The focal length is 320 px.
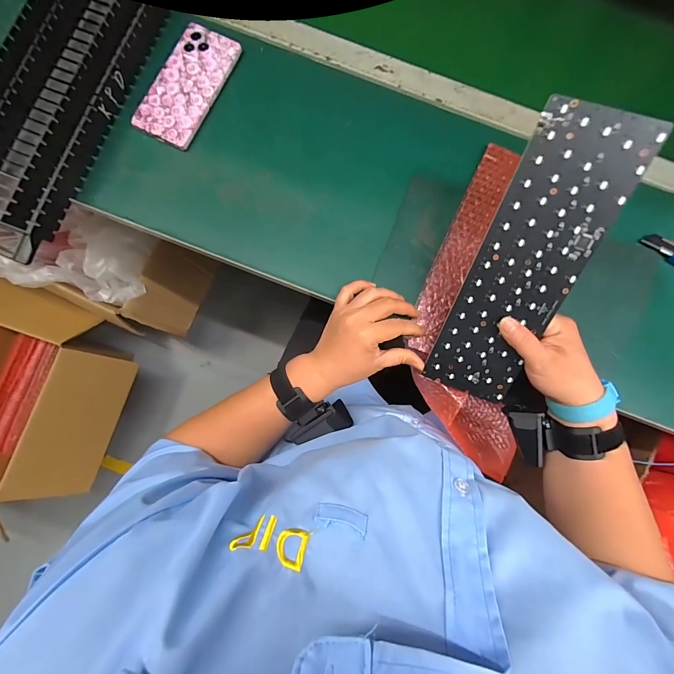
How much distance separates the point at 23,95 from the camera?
0.401 m

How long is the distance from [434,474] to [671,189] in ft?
1.719

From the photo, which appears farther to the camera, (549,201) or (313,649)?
(549,201)

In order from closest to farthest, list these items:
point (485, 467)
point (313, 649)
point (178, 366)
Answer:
1. point (313, 649)
2. point (485, 467)
3. point (178, 366)

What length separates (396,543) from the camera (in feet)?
0.653

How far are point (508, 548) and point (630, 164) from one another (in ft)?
1.033

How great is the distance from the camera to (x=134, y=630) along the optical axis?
0.464 feet

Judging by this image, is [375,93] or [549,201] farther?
[375,93]

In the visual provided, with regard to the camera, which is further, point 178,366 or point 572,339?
point 178,366

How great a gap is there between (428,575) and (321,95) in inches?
20.96

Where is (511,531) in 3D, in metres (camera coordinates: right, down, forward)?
(0.124, 0.138, 0.229)

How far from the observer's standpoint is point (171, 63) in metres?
0.419

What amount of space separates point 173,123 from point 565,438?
0.599 metres

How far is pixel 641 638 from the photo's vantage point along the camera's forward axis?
20.4 centimetres

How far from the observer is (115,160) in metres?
0.418

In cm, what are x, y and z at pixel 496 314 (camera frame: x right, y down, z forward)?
(16.6, -2.3, 33.5)

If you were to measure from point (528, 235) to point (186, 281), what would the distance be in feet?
2.666

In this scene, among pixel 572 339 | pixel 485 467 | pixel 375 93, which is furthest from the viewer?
pixel 485 467

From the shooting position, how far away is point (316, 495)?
21.4 centimetres

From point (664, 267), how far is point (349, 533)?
19.95 inches

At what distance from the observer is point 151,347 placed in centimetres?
104.2

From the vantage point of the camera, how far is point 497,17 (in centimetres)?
73.8

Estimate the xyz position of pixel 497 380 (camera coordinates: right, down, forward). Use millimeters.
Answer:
(180, 49, 361)
